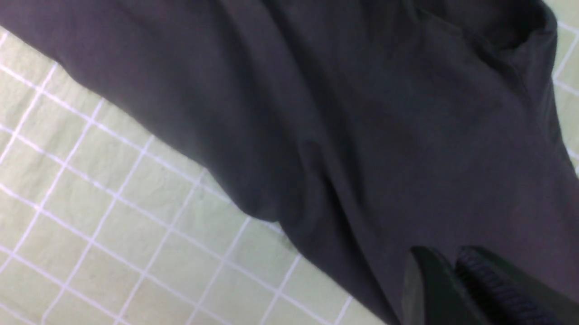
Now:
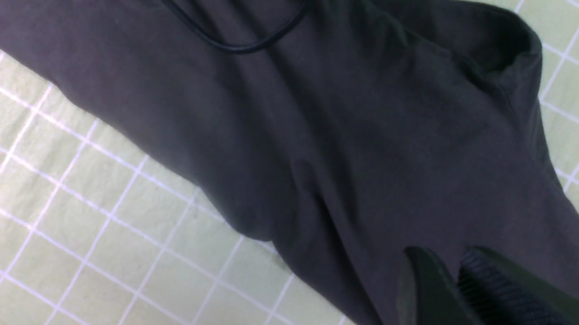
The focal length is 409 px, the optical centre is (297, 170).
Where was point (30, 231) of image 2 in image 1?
[36, 211]
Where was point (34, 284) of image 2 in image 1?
[42, 264]
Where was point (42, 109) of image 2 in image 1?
[46, 89]
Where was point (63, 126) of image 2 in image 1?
[68, 106]
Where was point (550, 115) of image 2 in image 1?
[563, 95]
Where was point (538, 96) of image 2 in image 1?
[552, 75]
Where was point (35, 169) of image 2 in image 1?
[41, 150]
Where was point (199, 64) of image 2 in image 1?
[204, 42]
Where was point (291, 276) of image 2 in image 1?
[298, 256]
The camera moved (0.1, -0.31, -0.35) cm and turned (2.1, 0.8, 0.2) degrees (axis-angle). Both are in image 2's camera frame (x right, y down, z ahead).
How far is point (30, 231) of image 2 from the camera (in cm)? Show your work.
In image 1: (36, 211)
Lens distortion: small
Without the rotation = (36, 211) rotated by (-2.1, -0.8, -0.2) degrees = (27, 228)
Disparity in x = 27 − 30 = -3 px, too small to triangulate
Estimated depth ≈ 31.8 cm
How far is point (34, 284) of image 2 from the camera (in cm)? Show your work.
In image 1: (42, 264)
Lens distortion: small
Without the rotation = (42, 264) rotated by (-2.1, -0.8, -0.2) degrees = (32, 282)
Disparity in x = 32 − 34 = -2 px, too small to triangulate
Estimated depth ≈ 31.5 cm
